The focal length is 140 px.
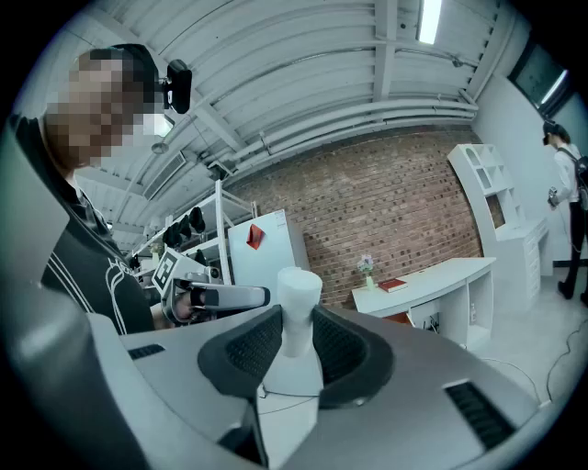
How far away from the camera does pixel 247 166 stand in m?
1.782

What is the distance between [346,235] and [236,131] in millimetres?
2059

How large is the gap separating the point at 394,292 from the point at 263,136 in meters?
2.097

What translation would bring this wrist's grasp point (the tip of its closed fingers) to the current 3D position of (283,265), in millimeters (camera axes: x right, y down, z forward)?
(-81, 172, 859)

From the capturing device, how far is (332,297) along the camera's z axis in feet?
4.721

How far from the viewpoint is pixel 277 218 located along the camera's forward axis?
1.033 m

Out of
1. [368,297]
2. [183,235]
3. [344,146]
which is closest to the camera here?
[368,297]

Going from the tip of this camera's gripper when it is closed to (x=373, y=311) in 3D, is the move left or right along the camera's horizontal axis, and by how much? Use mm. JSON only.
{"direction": "right", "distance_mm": 508}

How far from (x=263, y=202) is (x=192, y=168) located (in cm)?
118.3

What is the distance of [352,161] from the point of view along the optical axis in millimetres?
1600

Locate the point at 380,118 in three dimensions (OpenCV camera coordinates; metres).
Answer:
(1.121, -1.527, 1.319)

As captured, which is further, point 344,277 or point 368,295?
point 344,277

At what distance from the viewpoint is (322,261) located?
1534 millimetres

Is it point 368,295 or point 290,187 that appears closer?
point 368,295

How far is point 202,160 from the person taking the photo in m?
1.697

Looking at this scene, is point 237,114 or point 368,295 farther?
point 237,114

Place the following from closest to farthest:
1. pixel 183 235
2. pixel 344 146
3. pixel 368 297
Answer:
pixel 368 297 → pixel 183 235 → pixel 344 146

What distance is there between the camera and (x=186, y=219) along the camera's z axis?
1.187m

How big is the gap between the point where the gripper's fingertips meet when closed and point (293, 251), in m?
0.891

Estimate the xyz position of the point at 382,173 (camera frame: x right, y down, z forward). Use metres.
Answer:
(1.083, -0.756, 1.468)

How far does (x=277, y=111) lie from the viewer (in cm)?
147.1

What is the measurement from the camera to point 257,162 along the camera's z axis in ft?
5.813

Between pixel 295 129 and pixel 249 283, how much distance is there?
1.704m

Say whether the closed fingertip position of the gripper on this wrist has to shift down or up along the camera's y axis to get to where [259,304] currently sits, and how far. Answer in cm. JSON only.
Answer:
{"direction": "down", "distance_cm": 3.0}

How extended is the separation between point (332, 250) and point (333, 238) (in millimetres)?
138

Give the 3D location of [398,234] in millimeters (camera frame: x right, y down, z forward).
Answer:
(1148, 1, 1334)

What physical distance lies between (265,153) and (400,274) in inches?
86.54
